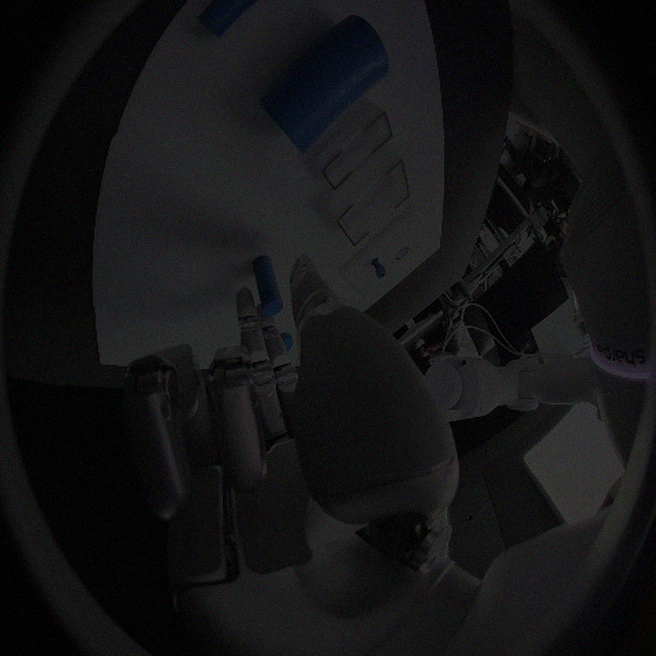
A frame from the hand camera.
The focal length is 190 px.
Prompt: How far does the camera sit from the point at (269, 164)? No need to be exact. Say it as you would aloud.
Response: Ten centimetres.

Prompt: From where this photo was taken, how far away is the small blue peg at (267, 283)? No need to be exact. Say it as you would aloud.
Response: Thirteen centimetres.

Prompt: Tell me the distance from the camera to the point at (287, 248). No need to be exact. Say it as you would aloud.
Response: Fifteen centimetres.

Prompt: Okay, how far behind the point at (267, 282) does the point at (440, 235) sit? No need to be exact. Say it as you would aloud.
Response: Fourteen centimetres.

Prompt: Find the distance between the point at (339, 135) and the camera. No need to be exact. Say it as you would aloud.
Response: Ten centimetres.

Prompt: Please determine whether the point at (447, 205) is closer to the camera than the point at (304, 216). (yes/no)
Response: No.

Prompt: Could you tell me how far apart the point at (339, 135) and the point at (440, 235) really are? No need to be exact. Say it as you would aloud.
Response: Twenty-six centimetres.

